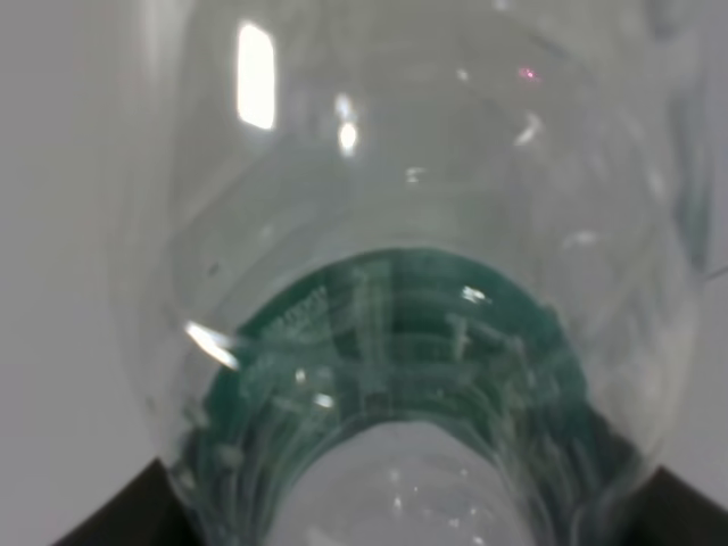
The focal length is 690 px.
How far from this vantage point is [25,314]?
12.09 inches

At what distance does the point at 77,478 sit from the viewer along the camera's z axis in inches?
12.52

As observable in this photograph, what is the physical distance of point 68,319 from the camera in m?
0.31

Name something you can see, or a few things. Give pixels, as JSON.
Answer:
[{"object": "clear bottle", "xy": [398, 228]}]

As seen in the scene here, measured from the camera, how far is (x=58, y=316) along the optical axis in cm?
30.9
